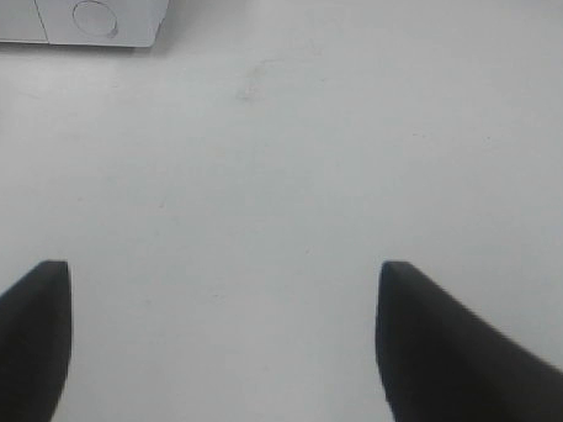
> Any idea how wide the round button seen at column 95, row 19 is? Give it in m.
Around 0.035 m across.
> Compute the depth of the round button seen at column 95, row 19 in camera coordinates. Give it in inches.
20.0 in.
